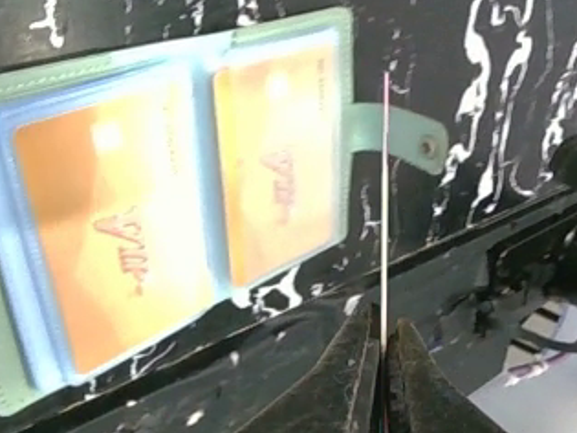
- depth of the spot at pixel column 83, row 327
I need it in inches. Reply in plain English.
- Around 9.4 inches.
- Please tell me whether the spot at pixel column 299, row 259 or the spot at pixel column 420, row 217 is farther from the camera. Reply in plain English.
- the spot at pixel column 420, row 217
- Measure how much further back the spot at pixel column 424, row 178 is relative to the spot at pixel column 33, row 356. I need it in inches. Reply in plain English.
- 5.1 inches more distance.
